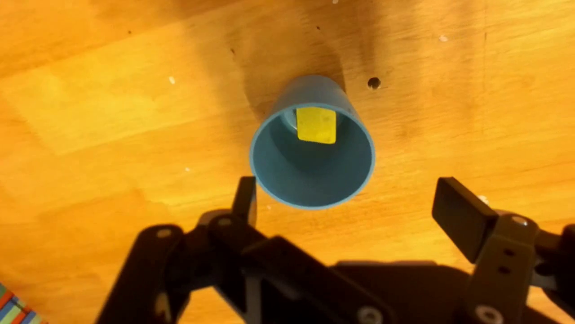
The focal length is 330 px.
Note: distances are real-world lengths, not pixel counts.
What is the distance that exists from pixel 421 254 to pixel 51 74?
38.3cm

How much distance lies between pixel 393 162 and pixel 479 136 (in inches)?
2.81

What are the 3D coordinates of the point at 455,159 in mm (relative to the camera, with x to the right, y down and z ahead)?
(143, -3, 285)

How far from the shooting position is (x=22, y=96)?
283mm

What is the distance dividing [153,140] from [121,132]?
0.029 m

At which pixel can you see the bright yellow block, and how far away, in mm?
(316,125), 238 mm

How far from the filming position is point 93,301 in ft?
1.441

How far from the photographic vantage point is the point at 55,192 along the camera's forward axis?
1.110 ft

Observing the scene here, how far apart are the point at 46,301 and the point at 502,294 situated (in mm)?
553

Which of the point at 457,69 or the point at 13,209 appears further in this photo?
the point at 13,209

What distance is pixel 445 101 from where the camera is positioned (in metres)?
0.258

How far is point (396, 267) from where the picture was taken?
9.5 cm

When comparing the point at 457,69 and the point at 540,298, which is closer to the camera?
the point at 457,69

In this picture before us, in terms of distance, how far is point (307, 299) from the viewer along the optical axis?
75mm

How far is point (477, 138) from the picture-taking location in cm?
27.3

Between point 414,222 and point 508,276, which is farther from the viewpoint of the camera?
point 414,222

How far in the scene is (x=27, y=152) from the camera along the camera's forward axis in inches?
12.36

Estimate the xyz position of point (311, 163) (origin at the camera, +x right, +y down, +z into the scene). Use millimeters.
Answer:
(16, 0, 249)
